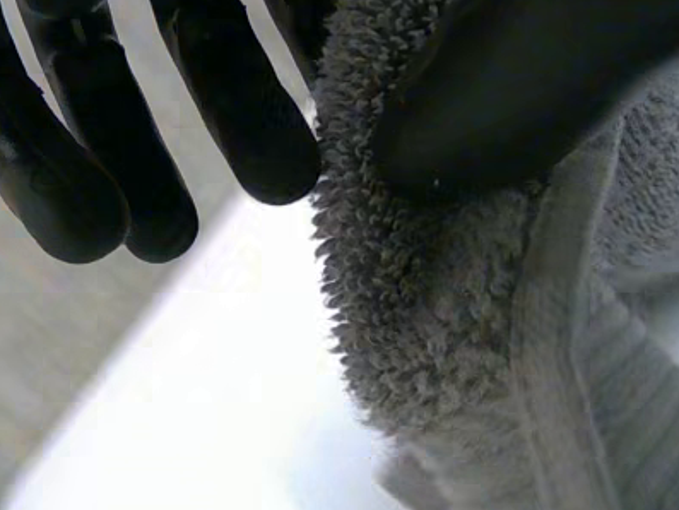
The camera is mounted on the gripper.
Under 0.39 metres from the camera, point (298, 276)?
A: No
B: Yes
=> A: No
What is the Euclidean distance between point (303, 488) and point (209, 190)?
A: 0.374 metres
B: 0.735 metres
C: 2.841 metres
D: 1.445 metres
=> A: 0.374 metres
Where along the depth axis is point (214, 413), counting from the camera?
A: 0.550 metres
B: 0.382 metres
=> A: 0.550 metres
Next: point (223, 438) or point (303, 488), which is closer to the camera?
A: point (303, 488)
B: point (223, 438)
=> A: point (303, 488)
Not the pixel distance, the real one: how far is point (214, 413) from point (48, 504)?
A: 0.220 metres
B: 0.136 metres
=> A: 0.220 metres
Who's farther from the camera here, point (48, 504) or point (209, 190)?
A: point (209, 190)
B: point (48, 504)
=> A: point (209, 190)
Is point (211, 384) more than 0.9 metres from where the picture was taken?
A: Yes
B: No
=> B: No
